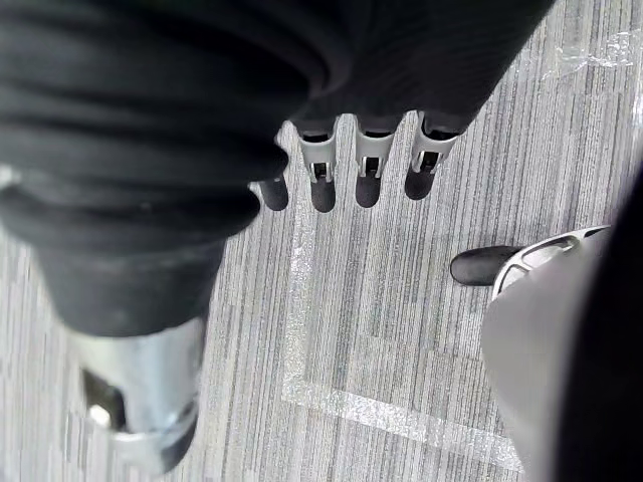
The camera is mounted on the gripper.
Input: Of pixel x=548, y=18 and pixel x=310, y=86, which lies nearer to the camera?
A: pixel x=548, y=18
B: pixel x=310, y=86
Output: B
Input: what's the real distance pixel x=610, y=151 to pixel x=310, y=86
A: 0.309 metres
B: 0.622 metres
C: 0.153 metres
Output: B
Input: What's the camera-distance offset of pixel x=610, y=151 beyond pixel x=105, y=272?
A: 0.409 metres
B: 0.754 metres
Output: A
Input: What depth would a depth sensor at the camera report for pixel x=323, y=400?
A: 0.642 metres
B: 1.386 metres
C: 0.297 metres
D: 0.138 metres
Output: A
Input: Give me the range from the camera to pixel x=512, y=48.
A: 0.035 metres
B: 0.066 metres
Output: B
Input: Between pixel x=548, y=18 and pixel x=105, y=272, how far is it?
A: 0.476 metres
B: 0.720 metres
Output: B
